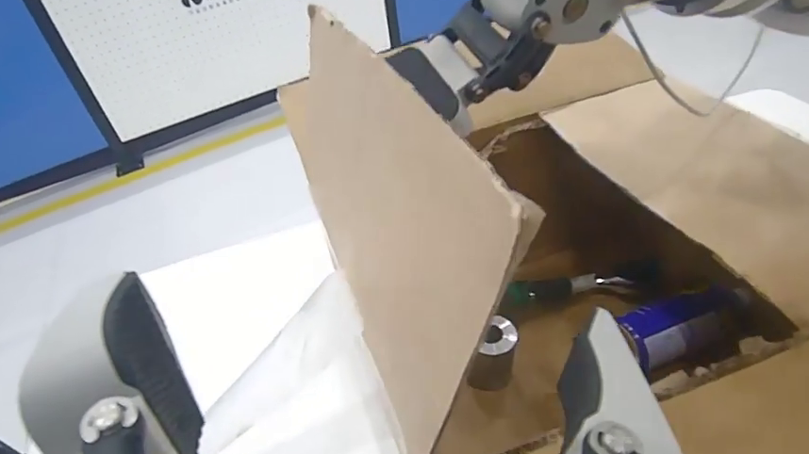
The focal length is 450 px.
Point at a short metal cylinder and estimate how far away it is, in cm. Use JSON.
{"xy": [495, 355], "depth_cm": 32.6}
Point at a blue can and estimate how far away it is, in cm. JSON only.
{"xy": [672, 332], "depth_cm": 31.6}
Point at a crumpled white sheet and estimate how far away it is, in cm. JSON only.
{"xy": [302, 430], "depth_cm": 37.3}
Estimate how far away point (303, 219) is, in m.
1.632
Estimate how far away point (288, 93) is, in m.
0.388
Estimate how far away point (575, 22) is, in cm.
17.2
